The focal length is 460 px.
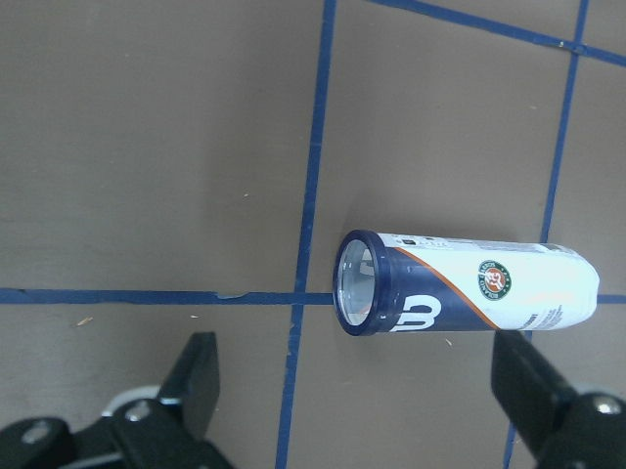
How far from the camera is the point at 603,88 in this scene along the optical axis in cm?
43.4

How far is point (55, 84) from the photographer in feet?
0.94

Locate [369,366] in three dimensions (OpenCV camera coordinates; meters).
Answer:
(0.041, 0.114, 0.390)

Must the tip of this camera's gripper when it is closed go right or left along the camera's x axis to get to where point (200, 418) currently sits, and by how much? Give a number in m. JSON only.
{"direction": "left", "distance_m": 0.045}

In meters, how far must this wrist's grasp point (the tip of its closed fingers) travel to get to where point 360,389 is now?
0.25

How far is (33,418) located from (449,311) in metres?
0.29

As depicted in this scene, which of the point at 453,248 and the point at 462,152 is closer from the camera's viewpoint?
the point at 453,248

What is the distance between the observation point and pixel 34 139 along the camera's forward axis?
0.29 meters

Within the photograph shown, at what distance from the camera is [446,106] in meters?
0.38

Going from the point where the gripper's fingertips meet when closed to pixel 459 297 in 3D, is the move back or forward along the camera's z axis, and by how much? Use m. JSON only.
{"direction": "forward", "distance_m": 0.159}

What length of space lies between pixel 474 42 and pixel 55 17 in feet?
1.01

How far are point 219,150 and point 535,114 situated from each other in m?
0.28

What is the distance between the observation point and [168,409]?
4.24 inches

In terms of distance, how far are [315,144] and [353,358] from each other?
179 millimetres

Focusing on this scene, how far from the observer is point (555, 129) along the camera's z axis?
0.42 metres

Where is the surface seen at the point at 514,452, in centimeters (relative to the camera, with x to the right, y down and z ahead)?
(19.7, 22.4, 46.3)

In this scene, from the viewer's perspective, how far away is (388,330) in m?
0.32

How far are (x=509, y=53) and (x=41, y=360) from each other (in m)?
0.43

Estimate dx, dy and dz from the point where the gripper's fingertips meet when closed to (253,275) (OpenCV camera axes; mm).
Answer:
(-62, -7, 185)

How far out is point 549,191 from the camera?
1.408ft

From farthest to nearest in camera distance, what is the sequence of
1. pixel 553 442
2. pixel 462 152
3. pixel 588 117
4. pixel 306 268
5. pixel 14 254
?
pixel 588 117
pixel 462 152
pixel 306 268
pixel 14 254
pixel 553 442

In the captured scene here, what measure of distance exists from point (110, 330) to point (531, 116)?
1.273 feet

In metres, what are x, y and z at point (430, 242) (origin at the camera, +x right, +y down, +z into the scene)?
(0.080, 0.007, 0.334)

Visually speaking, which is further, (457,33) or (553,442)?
(457,33)

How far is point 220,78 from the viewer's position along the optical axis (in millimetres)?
318

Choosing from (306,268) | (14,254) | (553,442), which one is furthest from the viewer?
(306,268)

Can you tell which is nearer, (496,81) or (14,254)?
(14,254)
